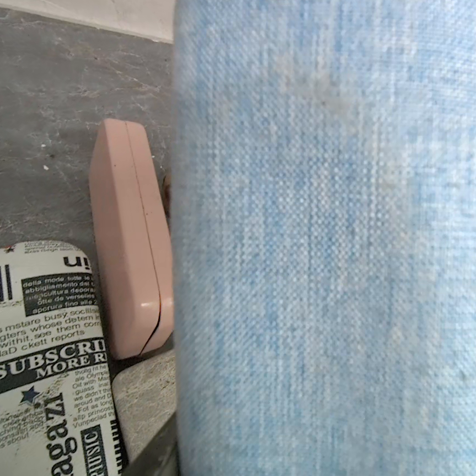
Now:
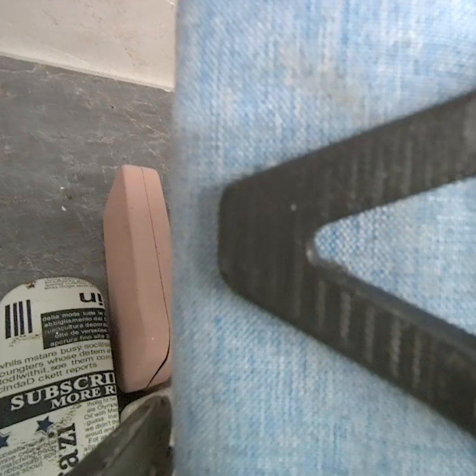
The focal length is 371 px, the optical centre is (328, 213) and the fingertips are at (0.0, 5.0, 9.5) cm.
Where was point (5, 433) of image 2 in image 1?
out of view
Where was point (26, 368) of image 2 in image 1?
[7, 337]
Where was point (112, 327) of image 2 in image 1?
[101, 292]
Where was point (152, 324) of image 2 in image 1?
[142, 290]
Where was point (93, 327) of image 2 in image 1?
[79, 293]
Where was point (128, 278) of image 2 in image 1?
[116, 241]
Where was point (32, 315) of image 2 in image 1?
[12, 280]
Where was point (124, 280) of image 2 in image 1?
[111, 243]
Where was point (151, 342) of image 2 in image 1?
[142, 308]
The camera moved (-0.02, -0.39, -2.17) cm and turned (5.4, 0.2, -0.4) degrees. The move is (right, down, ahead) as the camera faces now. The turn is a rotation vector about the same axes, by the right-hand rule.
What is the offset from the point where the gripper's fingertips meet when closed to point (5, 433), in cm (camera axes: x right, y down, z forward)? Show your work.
In image 1: out of view, so can't triangulate
Depth by eye ≈ 19.9 cm
Right of the camera ≈ -17.4 cm
Down from the camera ≈ 11.1 cm
From the fingertips = (right, down, depth) - fingertips = (-17.4, 11.1, 19.9) - (0.0, 5.0, 9.5) = (-17.4, 6.1, 10.4) cm
Between the fingers? no
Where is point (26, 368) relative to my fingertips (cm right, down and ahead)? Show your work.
In image 1: (7, 337)
Lens distortion: small
With the camera's turn undone = (7, 337) rotated by (-5.4, -0.2, 0.4) degrees = (-8, 375)
Shift in x = -8 - 26 = -34 px
Pixels from centre = -8 - 328 = -336 px
Depth = (focal length · move right - pixels from centre · move ahead) / shift = (371 · (-0.02) - (-336) · (-2.17)) / (-34) = (-7.42 - 729.12) / (-34) = -736.54 / (-34) = 21.7 cm
Right of the camera ≈ -17.8 cm
Down from the camera ≈ 8.5 cm
From the fingertips = (right, down, depth) - fingertips = (-17.8, 8.5, 21.7) - (0.0, 5.0, 9.5) = (-17.8, 3.5, 12.2) cm
Between the fingers? no
